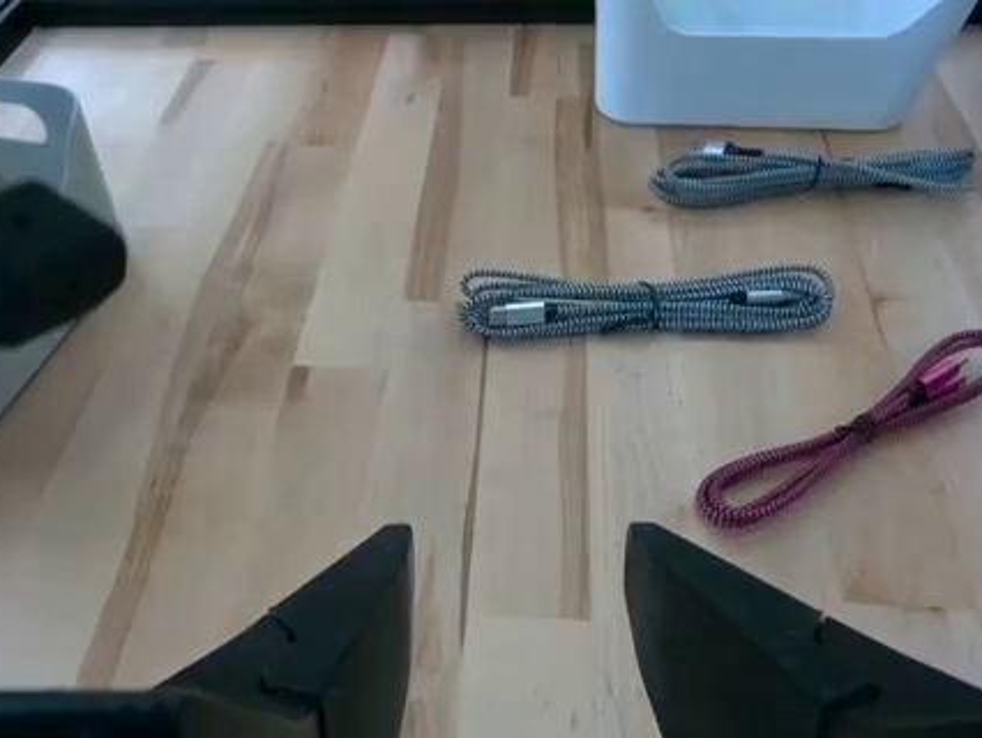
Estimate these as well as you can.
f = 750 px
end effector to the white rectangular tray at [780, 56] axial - 348 millimetres
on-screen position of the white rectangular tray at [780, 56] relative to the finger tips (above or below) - above
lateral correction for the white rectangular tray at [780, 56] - right
